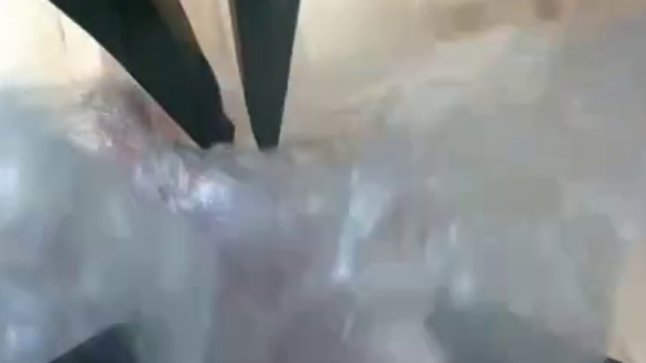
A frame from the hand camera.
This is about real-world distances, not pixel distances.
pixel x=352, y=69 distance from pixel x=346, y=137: 28 mm.
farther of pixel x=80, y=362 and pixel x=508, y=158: Pixel x=508, y=158.
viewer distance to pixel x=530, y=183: 193 mm.
